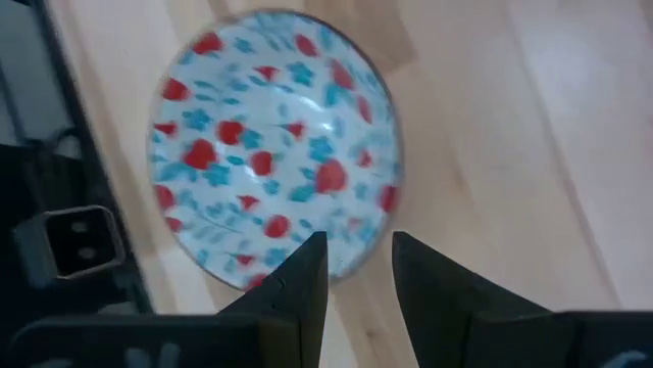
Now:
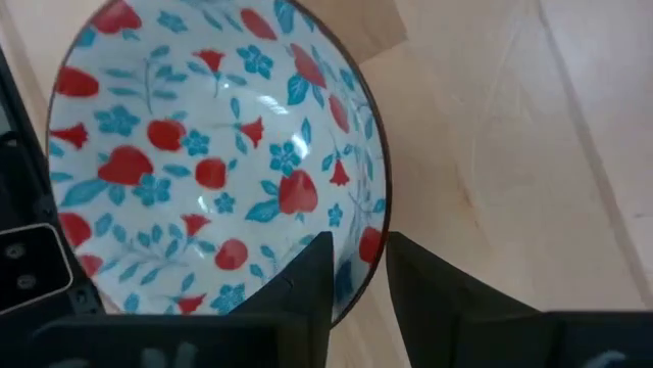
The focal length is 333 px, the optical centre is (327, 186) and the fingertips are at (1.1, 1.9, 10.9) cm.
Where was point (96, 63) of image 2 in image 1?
[189, 76]
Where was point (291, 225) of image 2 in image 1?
[324, 202]
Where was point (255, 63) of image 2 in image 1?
[300, 75]
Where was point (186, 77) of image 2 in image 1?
[248, 87]
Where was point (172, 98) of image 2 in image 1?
[236, 104]
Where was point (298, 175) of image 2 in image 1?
[331, 162]
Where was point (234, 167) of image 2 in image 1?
[279, 158]
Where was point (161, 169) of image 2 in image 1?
[225, 158]
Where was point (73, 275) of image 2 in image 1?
[124, 251]
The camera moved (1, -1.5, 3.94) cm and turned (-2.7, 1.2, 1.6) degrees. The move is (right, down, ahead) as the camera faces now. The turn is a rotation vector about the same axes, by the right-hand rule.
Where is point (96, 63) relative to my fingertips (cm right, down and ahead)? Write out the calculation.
Match in image 1: (189, 76)
Lens distortion: small
Corrected for the turn = (189, 76) rotated by (2.7, -1.2, -1.6) degrees = (175, 61)
Disparity in x = 175 − 96 = 79 px
Pixels from centre = 175 − 327 = -152 px
Depth = (focal length × move right − pixels from centre × move ahead) / disparity = (333 × 1 − (-152) × 3.94) / 79 = (333 − (-598.88)) / 79 = 931.88 / 79 = 11.8 cm
Right of the camera = (x − centre x) × depth / focal length = (96 − 327) × 11.8 / 333 = -8.2 cm
Down from the camera = (y − centre y) × depth / focal length = (63 − 186) × 11.8 / 333 = -4.4 cm
Offset = (right, down, depth) − fingertips = (-8.2, -4.4, 11.8) − (1.1, 1.9, 10.9) = (-9.3, -6.3, 0.9) cm
Is that point where the fingertips would close? no
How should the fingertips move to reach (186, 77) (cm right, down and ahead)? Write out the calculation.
Match in image 1: (248, 87)
Lens distortion: small
Corrected for the turn = (248, 87) rotated by (2.7, -1.2, -1.6) degrees = (236, 71)
Disparity in x = 236 − 186 = 50 px
Pixels from centre = 236 − 327 = -91 px
Depth = (focal length × move right − pixels from centre × move ahead) / disparity = (333 × 1 − (-91) × 3.94) / 50 = (333 − (-358.54)) / 50 = 691.54 / 50 = 13.8 cm
Right of the camera = (x − centre x) × depth / focal length = (186 − 327) × 13.8 / 333 = -5.8 cm
Down from the camera = (y − centre y) × depth / focal length = (77 − 186) × 13.8 / 333 = -4.5 cm
Offset = (right, down, depth) − fingertips = (-5.8, -4.5, 13.8) − (1.1, 1.9, 10.9) = (-6.9, -6.4, 2.9) cm
Is that point where the fingertips would close? no
